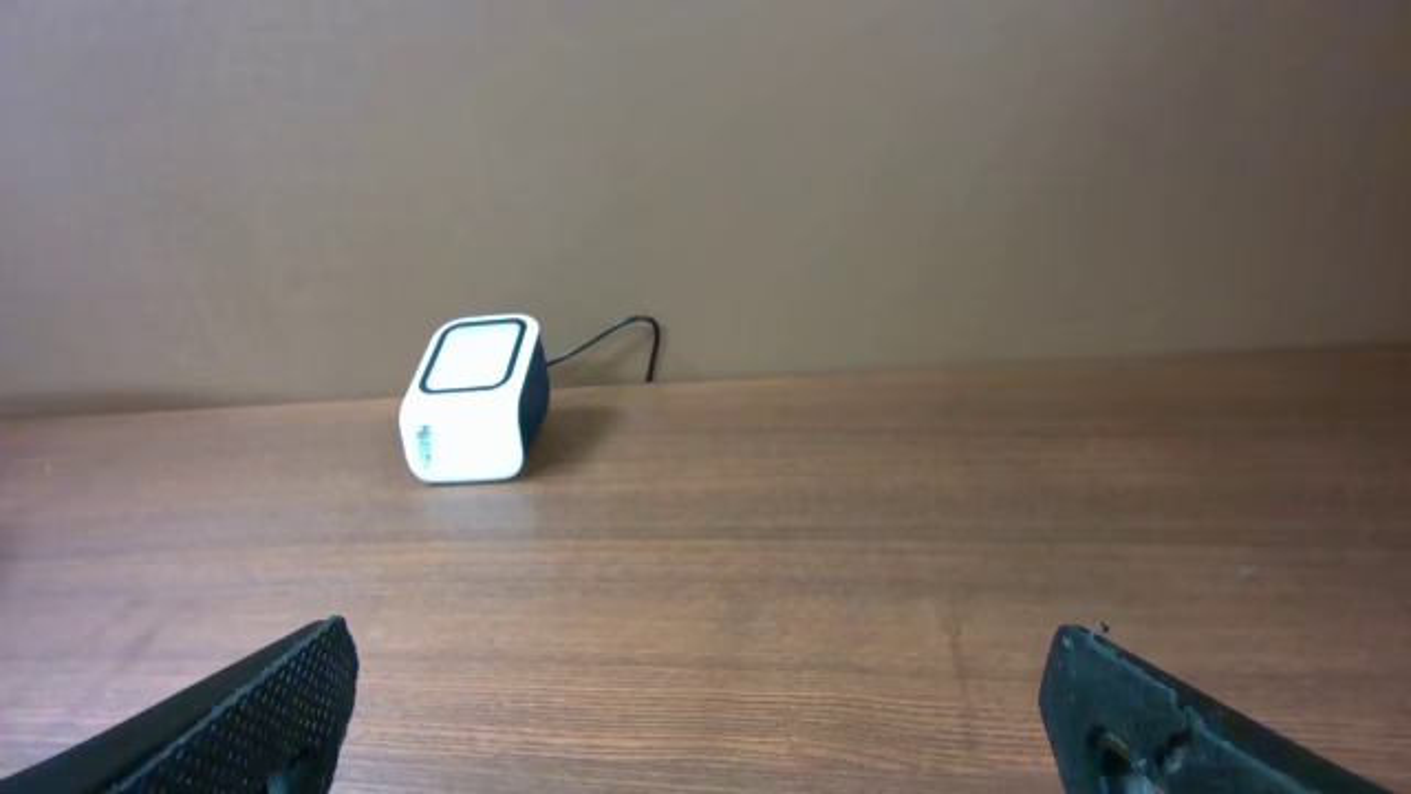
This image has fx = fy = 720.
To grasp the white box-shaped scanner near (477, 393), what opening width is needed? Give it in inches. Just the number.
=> 4.1
